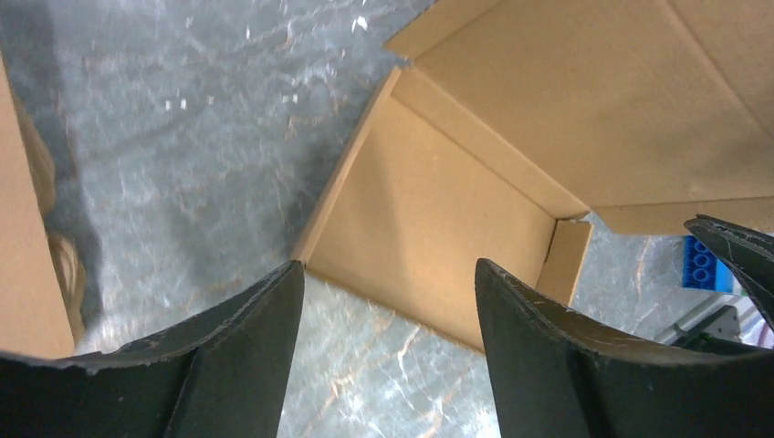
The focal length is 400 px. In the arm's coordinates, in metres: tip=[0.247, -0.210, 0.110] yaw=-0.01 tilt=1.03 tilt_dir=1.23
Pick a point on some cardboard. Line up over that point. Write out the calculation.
Cardboard: at (36, 335)
Spot straight below the gripper: (310, 260)
Error right in the image ≈ -0.119 m
Error up in the image ≈ -0.025 m
Image right, in the arm's axes = (cos(yaw), sin(yaw)) = (cos(-0.01), sin(-0.01)) = (1.000, -0.010)
Image up, in the arm's axes = (-sin(yaw), cos(yaw)) = (0.010, 1.000)
Move = error right × image right + error up × image up = -0.119 × (1.000, -0.010) + (-0.025) × (0.010, 1.000) = (-0.119, -0.024) m
Goal = tip + move = (0.247, -0.210) + (-0.119, -0.024) = (0.128, -0.234) m
Length of the move = √((-0.119)² + (-0.024)²) = 0.121 m
Lined up already (within 0.02 m)? 0.121 ≥ 0.02, so no
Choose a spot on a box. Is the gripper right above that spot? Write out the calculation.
Box: at (568, 109)
Spot straight below the gripper: (310, 260)
Error right in the image ≈ 0.122 m
Error up in the image ≈ 0.085 m
Image right, in the arm's axes = (cos(yaw), sin(yaw)) = (cos(-0.01), sin(-0.01)) = (1.000, -0.010)
Image up, in the arm's axes = (-sin(yaw), cos(yaw)) = (0.010, 1.000)
Move = error right × image right + error up × image up = 0.122 × (1.000, -0.010) + 0.085 × (0.010, 1.000) = (0.123, 0.084) m
Goal = tip + move = (0.247, -0.210) + (0.123, 0.084) = (0.370, -0.126) m
Length of the move = √(0.123² + 0.084²) = 0.149 m
Lined up (within 0.02 m)? 0.149 ≥ 0.02, so no
